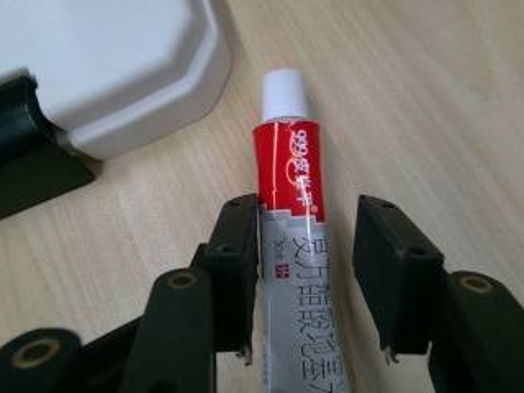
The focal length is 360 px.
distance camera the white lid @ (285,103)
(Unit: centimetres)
The depth is 10.9 cm.
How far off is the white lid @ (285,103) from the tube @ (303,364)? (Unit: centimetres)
The distance is about 7.5 cm.
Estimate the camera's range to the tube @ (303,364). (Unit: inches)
Approximately 3.8 in.
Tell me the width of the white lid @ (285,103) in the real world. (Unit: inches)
The white lid @ (285,103): about 0.5 in.
